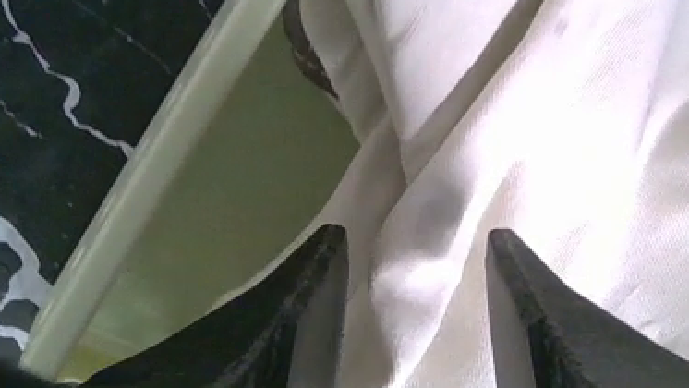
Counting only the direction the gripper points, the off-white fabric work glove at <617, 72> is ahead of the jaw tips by 4 centimeters.
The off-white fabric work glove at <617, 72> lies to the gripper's right.
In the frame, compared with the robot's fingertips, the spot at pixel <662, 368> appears lower.
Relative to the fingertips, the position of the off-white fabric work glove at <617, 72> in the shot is higher.
